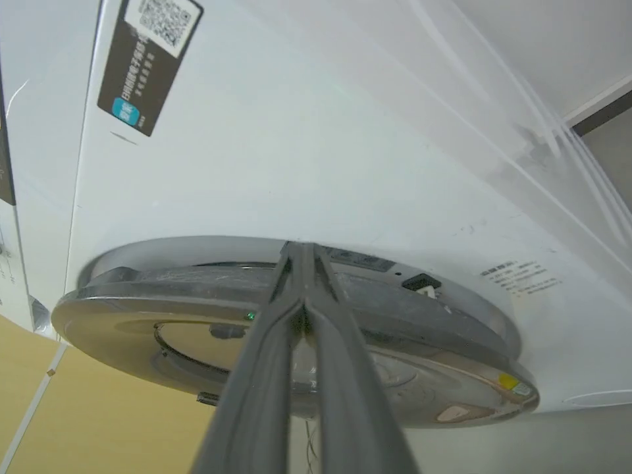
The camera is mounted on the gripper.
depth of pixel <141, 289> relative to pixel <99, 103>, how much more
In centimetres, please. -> about 4.0 cm
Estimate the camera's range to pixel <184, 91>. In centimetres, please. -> about 12.9 cm
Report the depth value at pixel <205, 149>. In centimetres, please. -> about 14.9 cm
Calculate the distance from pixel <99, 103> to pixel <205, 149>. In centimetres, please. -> about 5.0 cm
